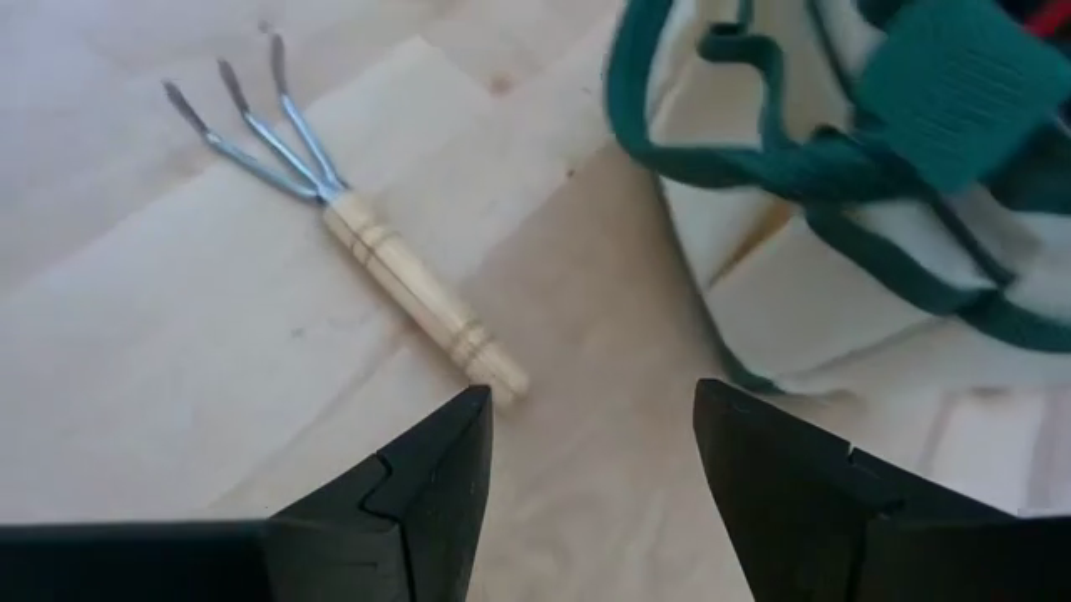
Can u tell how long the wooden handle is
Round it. 0.09 metres
